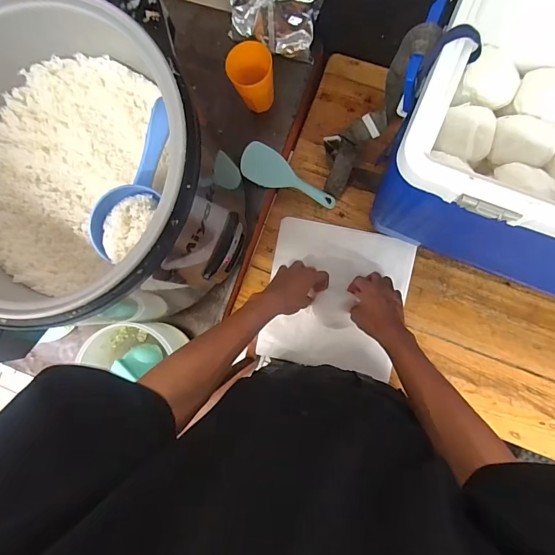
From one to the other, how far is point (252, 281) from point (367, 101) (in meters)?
0.42

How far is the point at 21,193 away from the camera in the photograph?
1.716ft

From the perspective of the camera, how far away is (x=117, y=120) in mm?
499

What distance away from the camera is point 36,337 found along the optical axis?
1.464ft

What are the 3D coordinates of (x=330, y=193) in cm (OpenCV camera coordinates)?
(10.1, -16.0, 71.5)

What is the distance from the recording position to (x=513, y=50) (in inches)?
20.64

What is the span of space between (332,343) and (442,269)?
248 millimetres

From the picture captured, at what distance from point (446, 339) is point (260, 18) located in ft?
2.16

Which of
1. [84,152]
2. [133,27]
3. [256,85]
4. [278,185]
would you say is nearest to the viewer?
[133,27]

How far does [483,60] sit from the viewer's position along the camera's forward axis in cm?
53.5

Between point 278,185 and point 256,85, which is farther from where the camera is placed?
point 278,185

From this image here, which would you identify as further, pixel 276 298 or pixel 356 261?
pixel 356 261

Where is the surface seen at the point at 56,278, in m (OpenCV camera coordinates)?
(-0.289, 0.001, 0.488)

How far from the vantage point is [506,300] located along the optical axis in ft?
2.23

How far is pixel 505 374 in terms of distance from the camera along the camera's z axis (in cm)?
67.5

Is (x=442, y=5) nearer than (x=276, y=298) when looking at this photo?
Yes

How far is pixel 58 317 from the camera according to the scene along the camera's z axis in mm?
387

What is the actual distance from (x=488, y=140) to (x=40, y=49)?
617mm

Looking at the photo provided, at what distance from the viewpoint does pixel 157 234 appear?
0.37 meters

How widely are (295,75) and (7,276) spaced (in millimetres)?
574

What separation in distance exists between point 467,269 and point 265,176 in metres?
0.41

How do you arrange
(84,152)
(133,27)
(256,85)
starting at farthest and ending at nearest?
(256,85) → (84,152) → (133,27)

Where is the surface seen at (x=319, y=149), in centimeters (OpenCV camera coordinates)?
(8.2, -25.1, 72.8)
